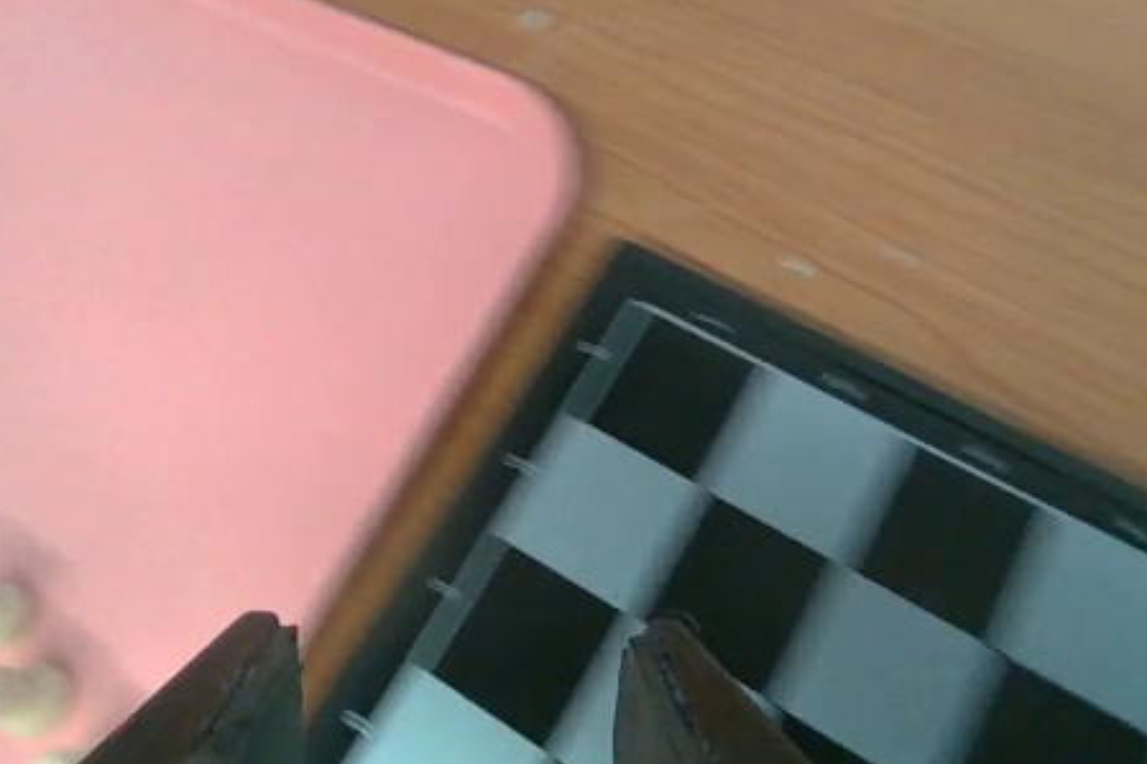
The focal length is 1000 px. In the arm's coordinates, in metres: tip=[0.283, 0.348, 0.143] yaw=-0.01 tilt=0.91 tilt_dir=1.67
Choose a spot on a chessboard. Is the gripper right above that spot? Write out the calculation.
Chessboard: pixel (1012, 647)
Spot straight below the gripper: (546, 741)
Error right in the picture: about 0.093 m
Error up in the picture: about 0.017 m
Picture right, in the arm's axes = (cos(yaw), sin(yaw)) = (cos(-0.01), sin(-0.01)) = (1.000, -0.010)
Picture up, in the arm's axes = (-sin(yaw), cos(yaw)) = (0.010, 1.000)
Move = error right * picture right + error up * picture up = 0.093 * (1.000, -0.010) + 0.017 * (0.010, 1.000) = (0.093, 0.016) m
New position = tip + move = (0.283, 0.348) + (0.093, 0.016) = (0.376, 0.364) m
Length of the move = sqrt(0.093^2 + 0.016^2) = 0.094 m
Lined up (within 0.02 m)? 0.094 >= 0.02, so no
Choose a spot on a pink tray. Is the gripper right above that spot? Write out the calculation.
Pink tray: pixel (139, 366)
Spot straight below the gripper: (546, 741)
Error right in the picture: about -0.104 m
Error up in the picture: about 0.089 m
Picture right, in the arm's axes = (cos(yaw), sin(yaw)) = (cos(-0.01), sin(-0.01)) = (1.000, -0.010)
Picture up, in the arm's axes = (-sin(yaw), cos(yaw)) = (0.010, 1.000)
Move = error right * picture right + error up * picture up = -0.104 * (1.000, -0.010) + 0.089 * (0.010, 1.000) = (-0.103, 0.090) m
New position = tip + move = (0.283, 0.348) + (-0.103, 0.090) = (0.180, 0.438) m
Length of the move = sqrt((-0.103)^2 + 0.090^2) = 0.137 m
Lined up (within 0.02 m)? 0.137 >= 0.02, so no
